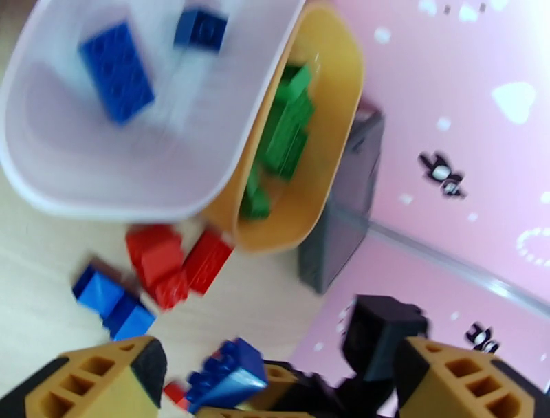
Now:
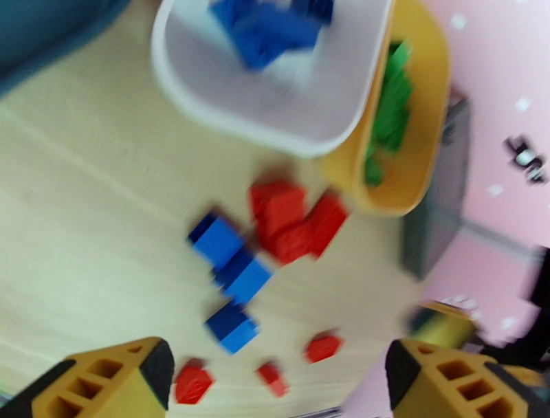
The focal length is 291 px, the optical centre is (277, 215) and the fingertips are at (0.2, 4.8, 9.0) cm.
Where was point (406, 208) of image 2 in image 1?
[295, 241]
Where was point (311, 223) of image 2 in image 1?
[187, 269]
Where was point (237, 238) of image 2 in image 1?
[117, 288]
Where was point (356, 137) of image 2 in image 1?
[232, 184]
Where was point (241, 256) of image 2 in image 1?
[124, 304]
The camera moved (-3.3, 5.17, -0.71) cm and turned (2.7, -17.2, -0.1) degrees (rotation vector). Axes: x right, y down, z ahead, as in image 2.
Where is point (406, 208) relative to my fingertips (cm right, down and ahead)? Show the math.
Match in image 1: (295, 241)
Lens distortion: small
With the camera's turn undone = (295, 241) rotated by (-2.7, 17.2, 0.1) degrees = (388, 257)
Shift in y = 257 - 208 = 49 px
Pixels from centre = 257 - 215 = 42 px
Depth = (focal length * move down - pixels from centre * move ahead) / shift = (291 * 5.17 - 42 * (-0.71)) / 49 = (1504.47 - (-29.82)) / 49 = 1534.29 / 49 = 31.3 cm
Right of the camera ~ 15.0 cm
Down from the camera ~ -0.8 cm
Offset = (right, down, depth) - fingertips = (15.0, -0.8, 31.3) - (0.2, 4.8, 9.0) = (14.8, -5.6, 22.3) cm
Between the fingers? no
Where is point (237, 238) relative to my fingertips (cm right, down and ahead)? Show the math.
Match in image 1: (117, 288)
Lens distortion: too large to triangulate
Depth ~ 24.1 cm
Right of the camera = (x - centre x) * depth / focal length = (237 - 277) * 24.1 / 291 = -3.3 cm
Down from the camera = (y - centre y) * depth / focal length = (238 - 215) * 24.1 / 291 = 1.9 cm
Offset = (right, down, depth) - fingertips = (-3.3, 1.9, 24.1) - (0.2, 4.8, 9.0) = (-3.5, -2.9, 15.1) cm
Between the fingers? no
